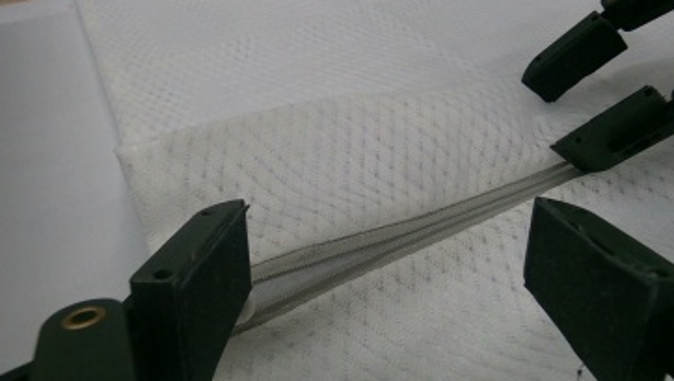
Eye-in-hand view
Seen from the camera, the point at (354, 253) lies at a depth of 146 mm.
The depth of the point at (671, 110) is 148 mm.
From the lens, the point at (403, 56) is about 261 mm away.
In camera coordinates, the point at (2, 220) has a depth of 172 mm.
The point at (648, 36) sits 261 mm from the camera.
